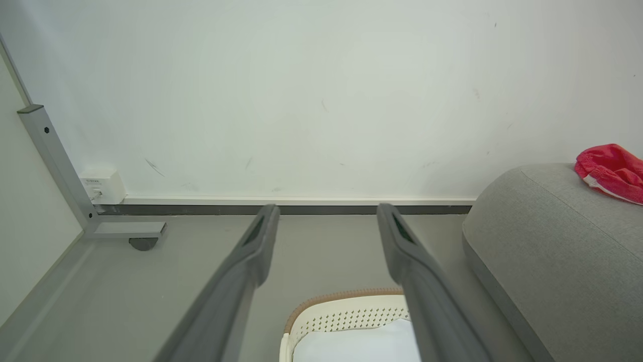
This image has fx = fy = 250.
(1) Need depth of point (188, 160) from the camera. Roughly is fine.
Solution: Approx. 27 inches
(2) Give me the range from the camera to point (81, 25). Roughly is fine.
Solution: Approx. 19 inches
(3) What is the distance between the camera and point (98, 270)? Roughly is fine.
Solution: Approx. 24 inches
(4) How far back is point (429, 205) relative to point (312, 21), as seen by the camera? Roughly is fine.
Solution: Approx. 14 inches
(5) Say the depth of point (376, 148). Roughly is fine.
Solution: Approx. 29 inches
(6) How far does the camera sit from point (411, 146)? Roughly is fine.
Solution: Approx. 30 inches
